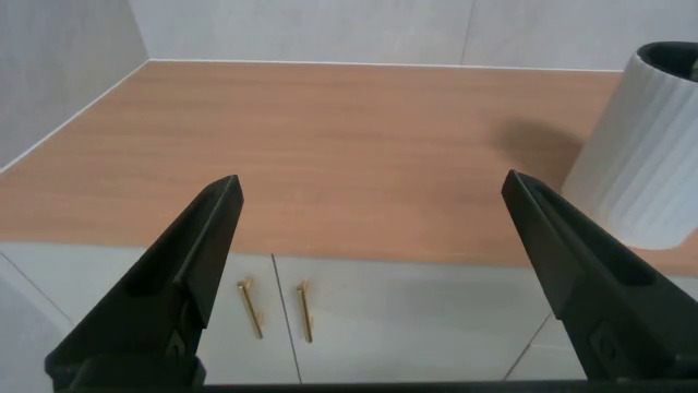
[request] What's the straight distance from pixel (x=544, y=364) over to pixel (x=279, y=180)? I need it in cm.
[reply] around 61.9cm
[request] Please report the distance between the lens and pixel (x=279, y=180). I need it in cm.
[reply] around 54.5cm
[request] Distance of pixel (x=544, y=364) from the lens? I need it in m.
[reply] around 0.691m
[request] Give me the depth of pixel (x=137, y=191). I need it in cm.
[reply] around 52.3cm
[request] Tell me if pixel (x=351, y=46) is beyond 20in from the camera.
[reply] yes
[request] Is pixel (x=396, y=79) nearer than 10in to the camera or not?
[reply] no
